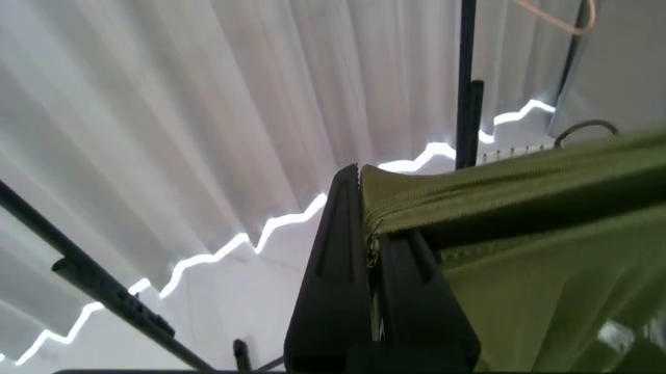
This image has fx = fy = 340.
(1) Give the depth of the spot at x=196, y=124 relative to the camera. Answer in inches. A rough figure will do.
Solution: Around 43in.
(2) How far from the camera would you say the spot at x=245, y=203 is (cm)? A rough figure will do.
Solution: Around 135cm.
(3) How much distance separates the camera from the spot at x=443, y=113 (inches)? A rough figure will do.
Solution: Around 59in.
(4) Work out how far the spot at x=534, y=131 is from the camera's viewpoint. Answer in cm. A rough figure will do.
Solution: Around 162cm.
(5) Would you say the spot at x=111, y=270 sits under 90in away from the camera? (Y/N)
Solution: Y.
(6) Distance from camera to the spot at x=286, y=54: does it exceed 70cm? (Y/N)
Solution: Y.
